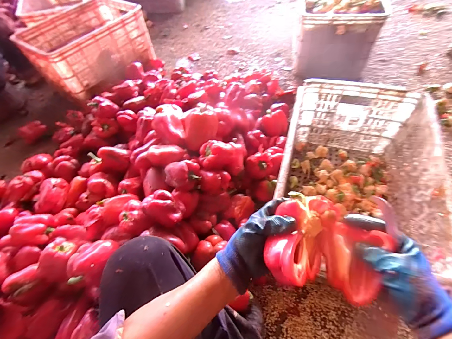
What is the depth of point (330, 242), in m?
0.310
